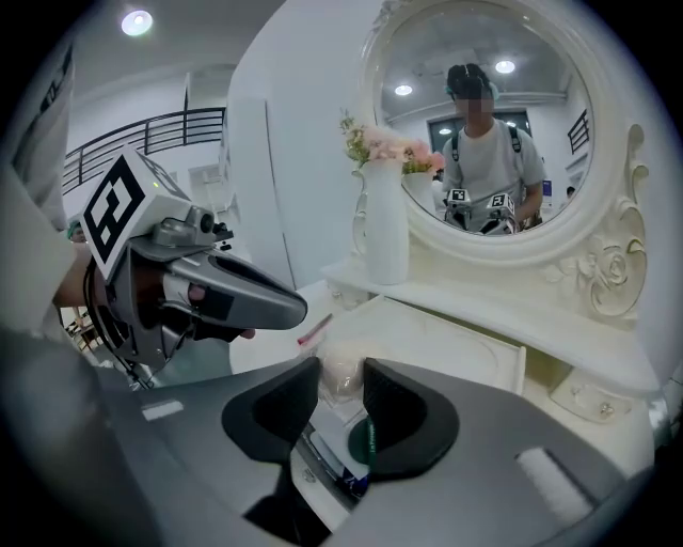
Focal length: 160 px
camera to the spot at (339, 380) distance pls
10.0 centimeters from the camera.
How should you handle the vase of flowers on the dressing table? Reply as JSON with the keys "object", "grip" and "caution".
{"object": "vase of flowers", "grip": "hold the body of the vase gently but securely and keep it upright", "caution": "avoid crushing the flowers or knocking the vase against the mirror"}
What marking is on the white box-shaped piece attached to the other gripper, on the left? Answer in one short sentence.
It has a black-and-white square marker pattern, like a fiducial tag.
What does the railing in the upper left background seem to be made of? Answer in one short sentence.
The dark railing seems to be made of metal.
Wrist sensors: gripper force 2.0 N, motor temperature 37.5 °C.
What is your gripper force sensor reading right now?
2.0 N
